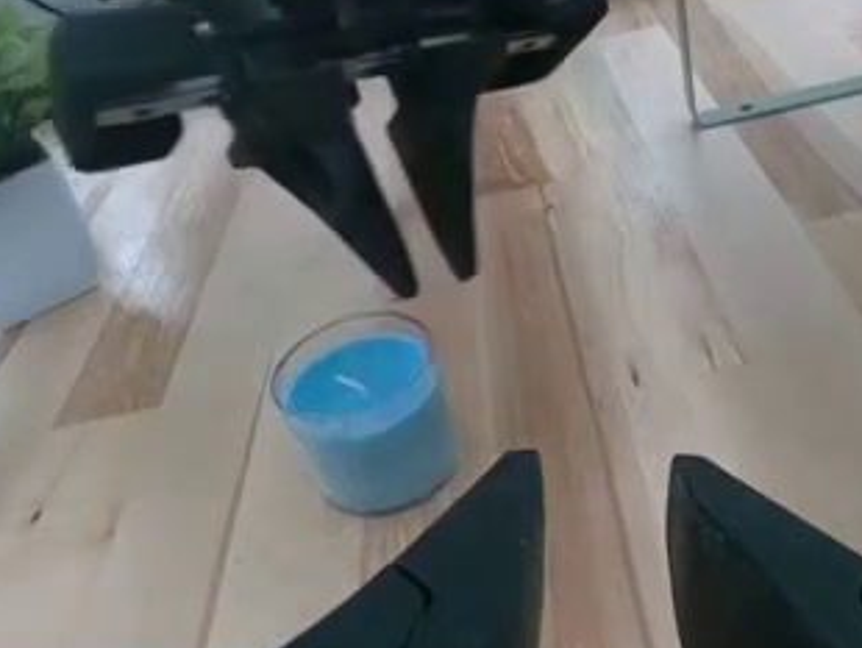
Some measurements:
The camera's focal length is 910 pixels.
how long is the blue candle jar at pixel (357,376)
Best guess, 6.6 cm.
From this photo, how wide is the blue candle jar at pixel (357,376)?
I'd say 4.5 cm.
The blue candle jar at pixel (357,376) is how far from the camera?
It's 28.2 cm away.
